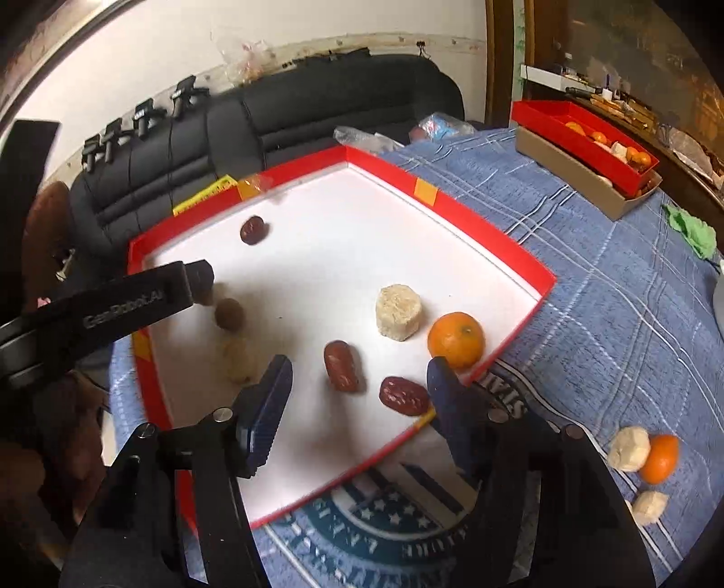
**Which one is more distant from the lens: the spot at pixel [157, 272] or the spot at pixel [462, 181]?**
spot at pixel [462, 181]

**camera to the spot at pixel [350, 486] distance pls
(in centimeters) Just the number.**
11.8

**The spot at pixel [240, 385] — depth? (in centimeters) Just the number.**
15.1

